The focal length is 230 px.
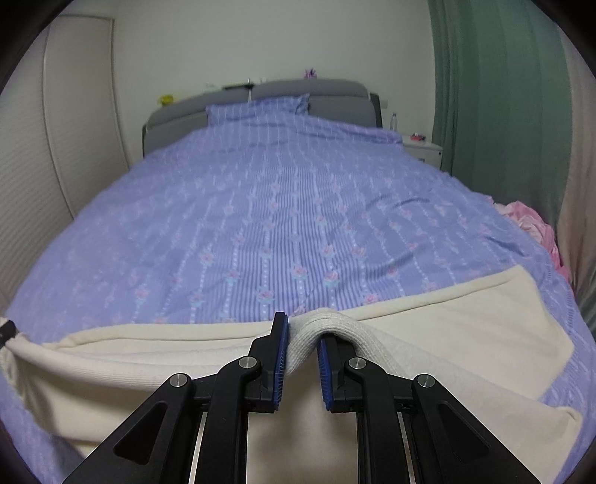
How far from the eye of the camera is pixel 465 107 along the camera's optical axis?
1045 mm

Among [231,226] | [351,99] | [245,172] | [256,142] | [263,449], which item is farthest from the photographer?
[351,99]

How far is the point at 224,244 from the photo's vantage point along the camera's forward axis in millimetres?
393

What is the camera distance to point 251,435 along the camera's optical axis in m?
0.17

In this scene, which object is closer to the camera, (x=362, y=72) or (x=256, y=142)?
(x=256, y=142)

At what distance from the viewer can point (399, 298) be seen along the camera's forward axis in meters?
0.28

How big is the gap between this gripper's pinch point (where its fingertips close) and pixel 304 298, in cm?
17.4

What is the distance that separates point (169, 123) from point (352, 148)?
1384 millimetres

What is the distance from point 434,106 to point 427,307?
7.074 ft

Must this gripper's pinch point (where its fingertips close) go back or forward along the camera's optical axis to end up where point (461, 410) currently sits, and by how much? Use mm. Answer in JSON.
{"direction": "back", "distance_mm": 84}

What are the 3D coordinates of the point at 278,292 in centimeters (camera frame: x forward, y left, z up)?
(31.2, 3.1, -5.1)

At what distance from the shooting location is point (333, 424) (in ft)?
0.58

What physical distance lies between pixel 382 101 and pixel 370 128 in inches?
28.67

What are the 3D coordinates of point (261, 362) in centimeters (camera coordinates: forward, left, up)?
(8.0, 1.5, -4.1)

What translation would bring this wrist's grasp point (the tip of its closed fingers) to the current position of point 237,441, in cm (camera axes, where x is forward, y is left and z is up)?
(-8.6, 1.7, -1.1)

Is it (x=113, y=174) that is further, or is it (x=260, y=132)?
(x=113, y=174)

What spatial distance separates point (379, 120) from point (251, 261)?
64.28 inches

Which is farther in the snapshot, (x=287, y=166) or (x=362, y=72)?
(x=362, y=72)

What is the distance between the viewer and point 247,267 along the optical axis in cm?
34.8

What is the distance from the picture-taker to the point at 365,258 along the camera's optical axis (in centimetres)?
35.3

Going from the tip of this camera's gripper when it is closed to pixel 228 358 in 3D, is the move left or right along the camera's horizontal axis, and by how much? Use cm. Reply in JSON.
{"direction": "left", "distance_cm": 5.3}

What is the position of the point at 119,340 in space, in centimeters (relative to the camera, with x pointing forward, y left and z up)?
(22.4, 24.9, -11.7)

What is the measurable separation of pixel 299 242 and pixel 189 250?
20.1cm

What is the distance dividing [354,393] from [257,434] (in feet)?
0.57

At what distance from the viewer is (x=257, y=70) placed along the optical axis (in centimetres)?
136.8

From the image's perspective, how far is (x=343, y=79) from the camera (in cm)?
143.6

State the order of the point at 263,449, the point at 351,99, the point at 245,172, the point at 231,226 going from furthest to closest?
the point at 351,99 → the point at 245,172 → the point at 231,226 → the point at 263,449
